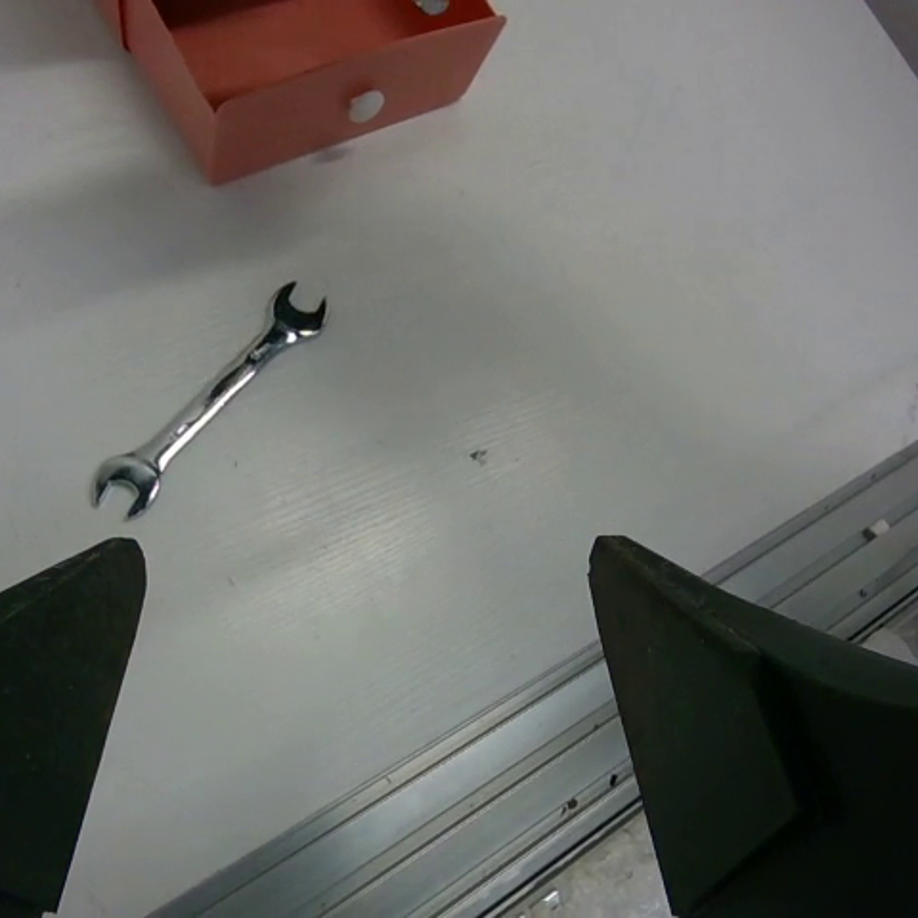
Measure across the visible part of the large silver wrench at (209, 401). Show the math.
Actual size ~ 13.0 cm
Opposite edges: (124, 487), (301, 310)
Size in pixels = sqrt((301 - 124)**2 + (487 - 310)**2) = 250 px
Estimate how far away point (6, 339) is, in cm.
35.1
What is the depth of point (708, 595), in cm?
10.7
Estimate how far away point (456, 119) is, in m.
0.471
